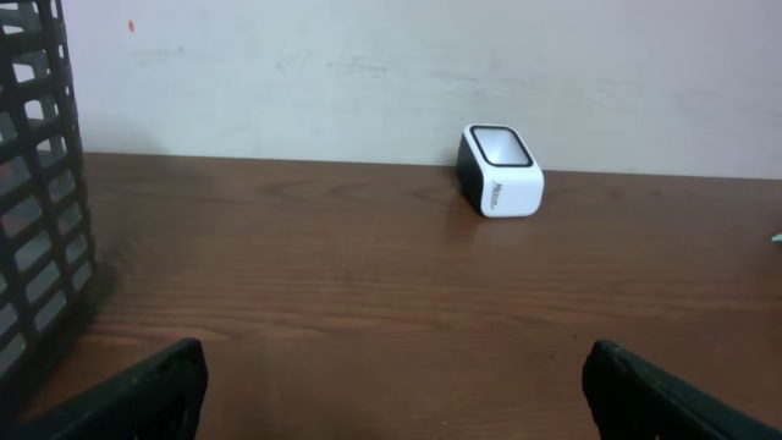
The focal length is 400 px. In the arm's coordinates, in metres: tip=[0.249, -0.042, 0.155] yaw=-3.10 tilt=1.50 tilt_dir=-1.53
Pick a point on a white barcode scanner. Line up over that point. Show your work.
White barcode scanner: pixel (497, 170)
Going straight down, the gripper lands: below the picture
Offset right in the picture ≈ 0.136 m
Offset up in the picture ≈ 0.377 m
Picture right, in the arm's axes = (cos(yaw), sin(yaw)) = (cos(-3.10), sin(-3.10)) = (-0.999, -0.042)
Picture up, in the arm's axes = (-sin(yaw), cos(yaw)) = (0.042, -0.999)
Move = offset right * picture right + offset up * picture up = 0.136 * (-0.999, -0.042) + 0.377 * (0.042, -0.999) = (-0.120, -0.382) m
Target = tip + move = (0.249, -0.042) + (-0.120, -0.382) = (0.129, -0.424) m
Distance to move = sqrt((-0.120)^2 + (-0.382)^2) = 0.400 m
Lined up before the move (within 0.02 m)? 0.400 >= 0.02, so no
